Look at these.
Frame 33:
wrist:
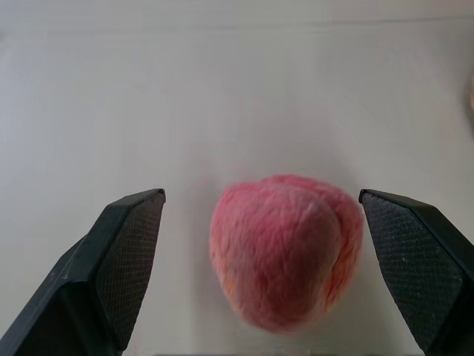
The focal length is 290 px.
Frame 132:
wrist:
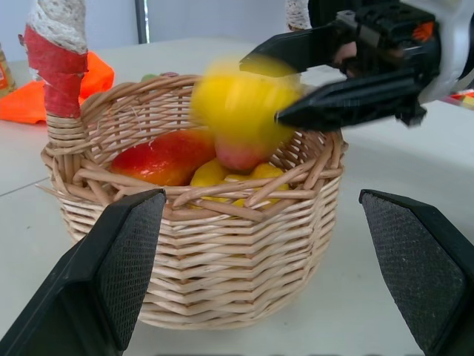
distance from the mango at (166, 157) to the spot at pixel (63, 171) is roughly 11 cm
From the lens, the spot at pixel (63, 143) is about 14 cm away.
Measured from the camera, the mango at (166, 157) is 25 cm away.
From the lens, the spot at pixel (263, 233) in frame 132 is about 14 cm away.
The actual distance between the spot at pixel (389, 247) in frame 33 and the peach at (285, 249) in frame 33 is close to 3 cm.
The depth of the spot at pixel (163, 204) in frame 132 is 10 cm.
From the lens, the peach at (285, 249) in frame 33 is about 9 cm away.
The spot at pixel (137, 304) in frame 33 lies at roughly 8 cm from the camera.
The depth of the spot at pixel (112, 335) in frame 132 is 6 cm.
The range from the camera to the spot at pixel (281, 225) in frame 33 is 9 cm.
